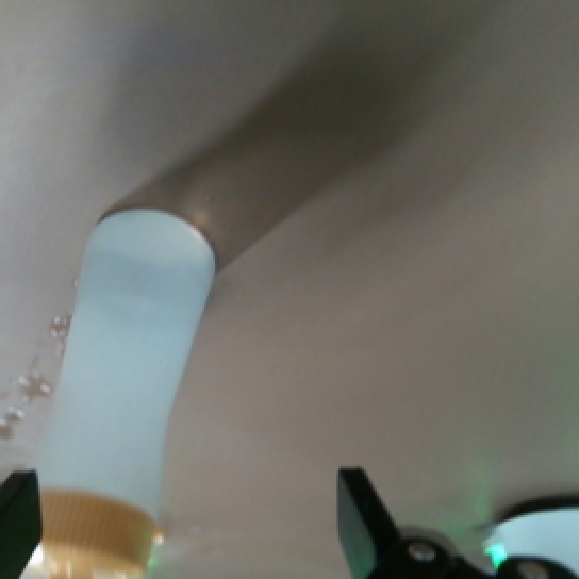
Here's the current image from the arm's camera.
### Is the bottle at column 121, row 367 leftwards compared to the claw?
yes

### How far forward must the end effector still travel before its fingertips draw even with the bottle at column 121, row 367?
roughly 5.2 cm

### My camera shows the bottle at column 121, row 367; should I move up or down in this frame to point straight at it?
up

